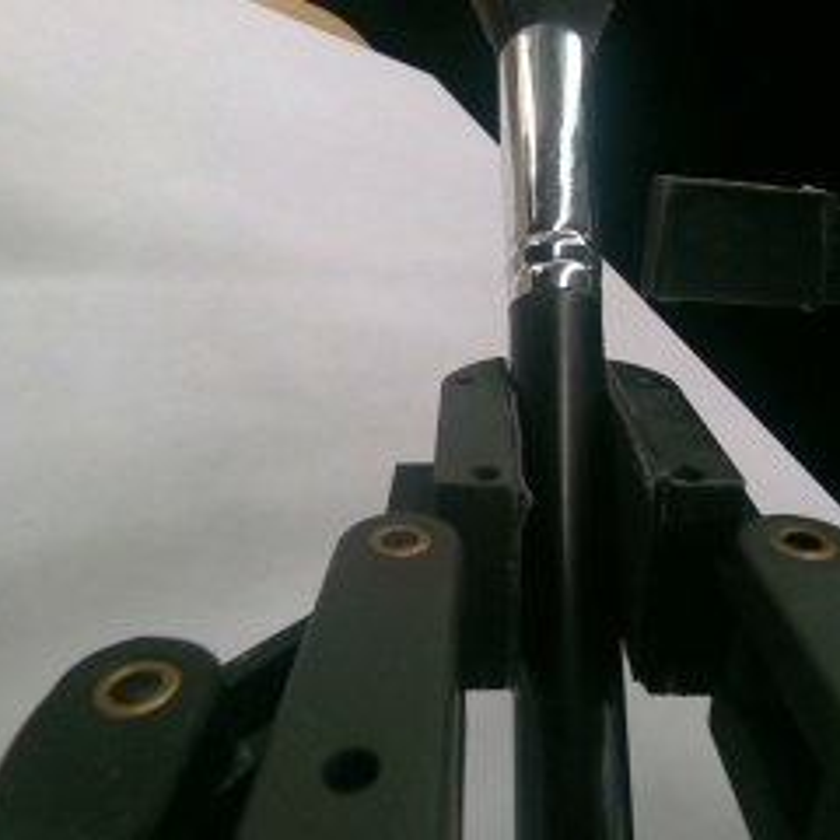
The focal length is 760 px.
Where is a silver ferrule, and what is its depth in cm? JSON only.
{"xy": [544, 145], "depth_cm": 9.6}
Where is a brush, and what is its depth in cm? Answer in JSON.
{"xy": [561, 670], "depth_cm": 7.7}
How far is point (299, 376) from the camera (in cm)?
22.3
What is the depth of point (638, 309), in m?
0.476
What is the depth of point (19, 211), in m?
0.197
